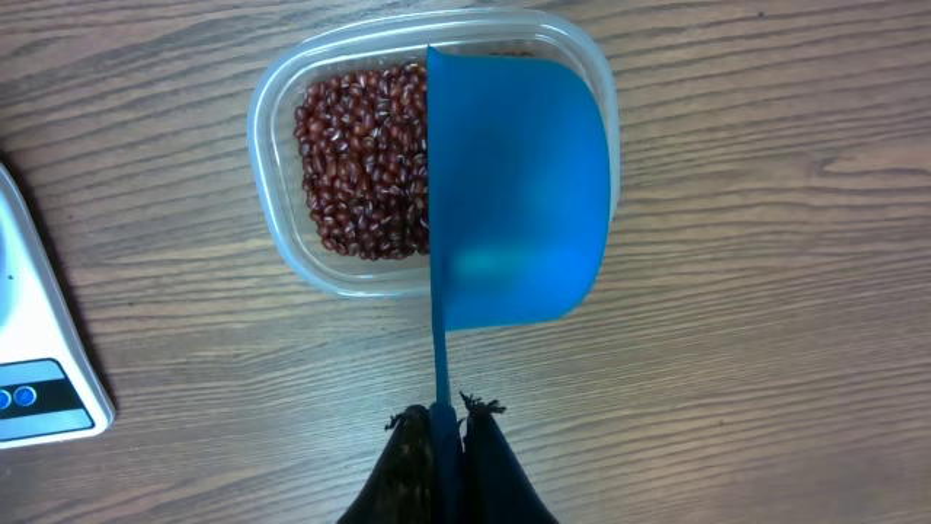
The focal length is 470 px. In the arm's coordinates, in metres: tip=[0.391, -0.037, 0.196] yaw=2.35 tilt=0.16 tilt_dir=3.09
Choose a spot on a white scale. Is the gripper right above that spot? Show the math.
White scale: at (56, 408)
Spot straight below the gripper: (426, 234)
Offset right in the picture: about -0.226 m
Offset up in the picture: about -0.113 m
Picture right, in the arm's axes = (cos(yaw), sin(yaw)) = (cos(2.35), sin(2.35)) = (-0.703, 0.711)
Picture up, in the arm's axes = (-sin(yaw), cos(yaw)) = (-0.711, -0.703)
Move = offset right * picture right + offset up * picture up = -0.226 * (-0.703, 0.711) + (-0.113) * (-0.711, -0.703) = (0.239, -0.081) m
New position = tip + move = (0.391, -0.037) + (0.239, -0.081) = (0.630, -0.118) m
Distance to move = sqrt(0.239^2 + (-0.081)^2) = 0.252 m
Lined up (within 0.02 m)? 0.252 >= 0.02, so no
